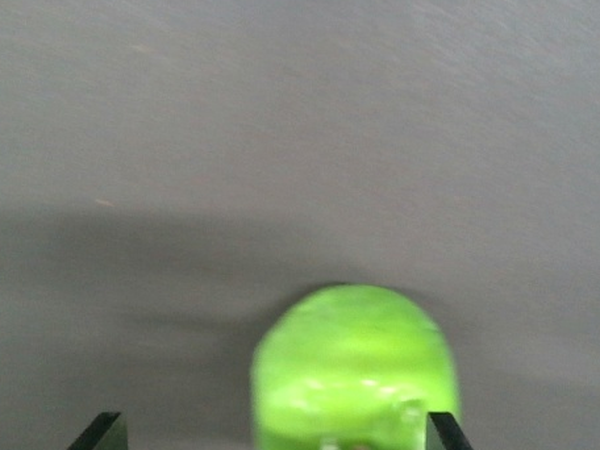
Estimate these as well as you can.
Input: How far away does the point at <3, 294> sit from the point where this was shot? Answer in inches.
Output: 9 in
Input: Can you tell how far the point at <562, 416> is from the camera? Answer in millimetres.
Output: 225 mm
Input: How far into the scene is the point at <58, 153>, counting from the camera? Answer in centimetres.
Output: 21 cm
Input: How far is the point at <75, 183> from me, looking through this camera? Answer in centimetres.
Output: 21 cm
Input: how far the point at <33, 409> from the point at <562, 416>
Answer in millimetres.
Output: 242 mm
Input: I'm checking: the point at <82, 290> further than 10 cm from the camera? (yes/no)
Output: Yes
